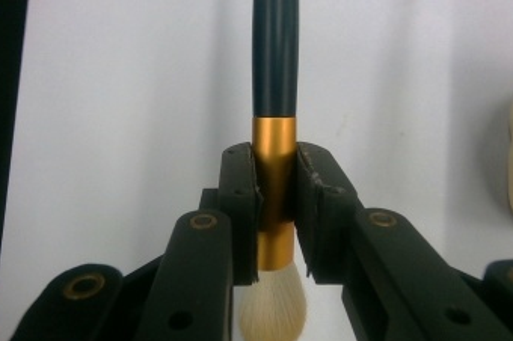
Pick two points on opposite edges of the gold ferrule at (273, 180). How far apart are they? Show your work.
Real size ≈ 4.5 cm
Edge pixels: (273, 118), (273, 269)
Apparent size = 269 - 118 = 151 px
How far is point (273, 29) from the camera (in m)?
0.08
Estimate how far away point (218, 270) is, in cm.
5.9
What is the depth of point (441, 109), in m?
0.18
